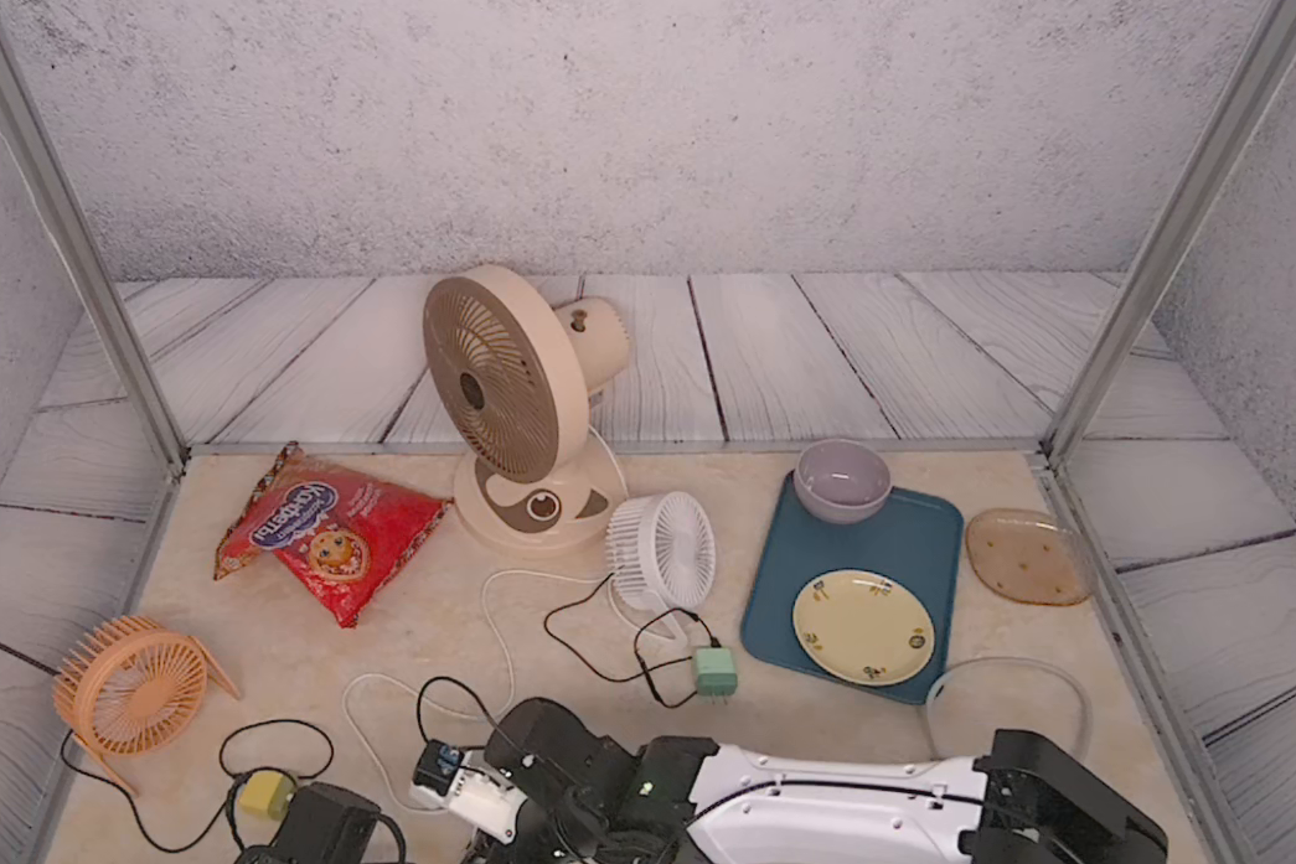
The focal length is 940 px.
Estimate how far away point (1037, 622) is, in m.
1.059
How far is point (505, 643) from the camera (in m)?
1.036
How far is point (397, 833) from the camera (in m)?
0.692
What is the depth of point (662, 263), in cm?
106.8
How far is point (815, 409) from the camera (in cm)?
123.6
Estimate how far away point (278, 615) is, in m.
1.072
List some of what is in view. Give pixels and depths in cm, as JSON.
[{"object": "small white fan", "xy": [662, 548], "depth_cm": 98.5}, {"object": "red candy bag", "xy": [351, 541], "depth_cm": 106.1}, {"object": "small orange fan", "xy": [129, 687], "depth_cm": 89.5}, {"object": "pale yellow painted plate", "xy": [858, 626], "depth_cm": 103.2}, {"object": "teal plastic tray", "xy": [913, 537], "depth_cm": 114.0}, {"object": "beige desk fan", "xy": [522, 376], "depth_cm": 92.4}]
